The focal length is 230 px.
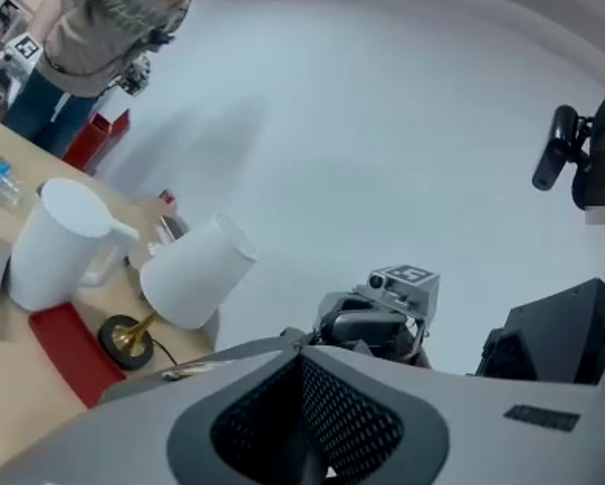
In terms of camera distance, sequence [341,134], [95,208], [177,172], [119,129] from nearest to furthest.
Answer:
[95,208] → [341,134] → [177,172] → [119,129]

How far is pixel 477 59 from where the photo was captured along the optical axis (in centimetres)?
70.7

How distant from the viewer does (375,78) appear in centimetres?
83.0

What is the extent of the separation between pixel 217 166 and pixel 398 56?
37.79 inches

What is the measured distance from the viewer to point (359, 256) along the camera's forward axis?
671 millimetres

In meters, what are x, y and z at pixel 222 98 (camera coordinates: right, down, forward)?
(-0.445, -0.787, 1.111)

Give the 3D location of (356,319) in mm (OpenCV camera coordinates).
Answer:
(49, 70, 203)

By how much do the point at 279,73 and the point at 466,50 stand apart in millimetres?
919

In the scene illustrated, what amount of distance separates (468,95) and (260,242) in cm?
96.4

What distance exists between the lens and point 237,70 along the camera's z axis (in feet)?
3.80

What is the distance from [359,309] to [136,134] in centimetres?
184.5

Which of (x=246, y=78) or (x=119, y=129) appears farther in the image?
(x=119, y=129)

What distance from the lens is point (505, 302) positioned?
1.690 ft

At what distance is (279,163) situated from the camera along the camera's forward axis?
850mm

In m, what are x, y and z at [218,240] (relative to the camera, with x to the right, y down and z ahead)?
(-0.134, -0.002, 0.363)

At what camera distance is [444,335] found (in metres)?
0.55

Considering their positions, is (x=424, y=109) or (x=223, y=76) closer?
(x=424, y=109)

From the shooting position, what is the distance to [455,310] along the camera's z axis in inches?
21.85

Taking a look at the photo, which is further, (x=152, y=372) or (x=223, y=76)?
(x=223, y=76)

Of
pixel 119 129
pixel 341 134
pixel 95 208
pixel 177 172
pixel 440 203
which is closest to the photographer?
pixel 95 208

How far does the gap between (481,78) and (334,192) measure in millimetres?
808

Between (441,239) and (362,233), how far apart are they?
0.23 meters

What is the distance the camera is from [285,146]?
865mm
